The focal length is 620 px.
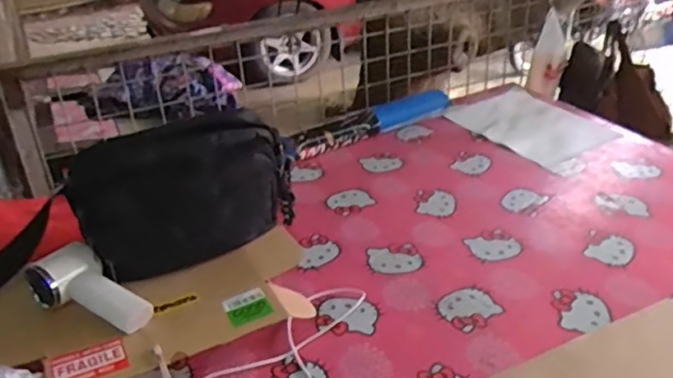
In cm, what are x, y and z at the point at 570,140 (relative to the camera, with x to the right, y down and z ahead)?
(46.7, -9.8, 122.9)

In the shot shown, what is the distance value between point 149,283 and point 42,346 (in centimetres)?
14.1

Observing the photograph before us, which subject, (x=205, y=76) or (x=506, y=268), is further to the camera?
(x=205, y=76)

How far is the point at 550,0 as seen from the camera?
1.462 metres

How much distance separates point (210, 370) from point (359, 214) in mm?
390

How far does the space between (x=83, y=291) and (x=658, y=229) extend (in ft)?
2.725

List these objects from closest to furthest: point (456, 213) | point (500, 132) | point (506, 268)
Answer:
point (506, 268), point (456, 213), point (500, 132)

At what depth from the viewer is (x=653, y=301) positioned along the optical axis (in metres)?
0.811

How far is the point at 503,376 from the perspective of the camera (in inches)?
27.81

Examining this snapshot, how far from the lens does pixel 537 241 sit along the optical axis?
93.8cm

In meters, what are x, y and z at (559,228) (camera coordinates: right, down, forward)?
(0.347, 0.062, 0.958)

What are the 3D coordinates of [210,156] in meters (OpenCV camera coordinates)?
(-0.155, -0.040, 0.756)

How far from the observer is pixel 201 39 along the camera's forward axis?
114.4 cm

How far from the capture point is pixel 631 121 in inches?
62.32

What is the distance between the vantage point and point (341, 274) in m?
0.896

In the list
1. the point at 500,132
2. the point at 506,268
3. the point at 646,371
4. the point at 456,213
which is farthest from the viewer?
the point at 500,132

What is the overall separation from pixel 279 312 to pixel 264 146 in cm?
20.9

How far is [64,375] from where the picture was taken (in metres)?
0.654

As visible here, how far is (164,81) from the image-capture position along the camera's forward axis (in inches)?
55.45

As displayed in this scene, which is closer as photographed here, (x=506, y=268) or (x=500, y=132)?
(x=506, y=268)

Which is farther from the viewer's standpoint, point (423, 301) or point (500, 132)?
point (500, 132)

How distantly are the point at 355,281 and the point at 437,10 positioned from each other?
2.373ft

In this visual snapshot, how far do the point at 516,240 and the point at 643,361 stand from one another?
27.9 centimetres
